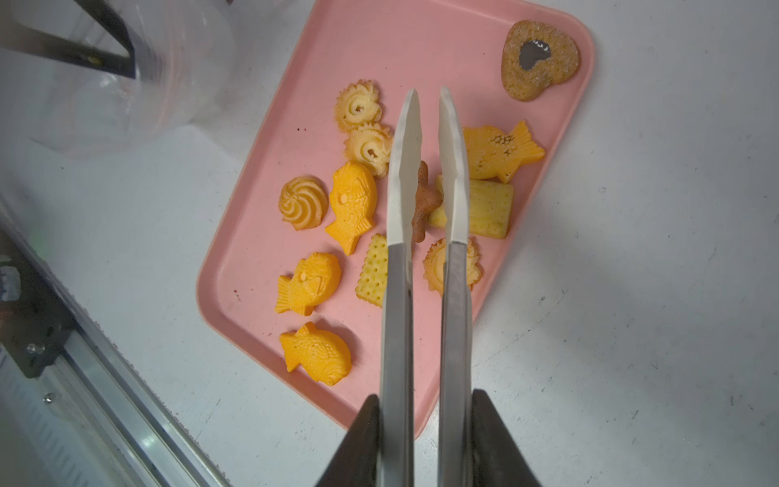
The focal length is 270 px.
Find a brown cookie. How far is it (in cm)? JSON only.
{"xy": [539, 63], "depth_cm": 19.1}
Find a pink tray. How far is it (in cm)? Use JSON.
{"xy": [423, 44], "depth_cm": 22.1}
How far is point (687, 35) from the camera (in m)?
0.186
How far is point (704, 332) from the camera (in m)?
0.167
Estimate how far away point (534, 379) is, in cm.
18.3
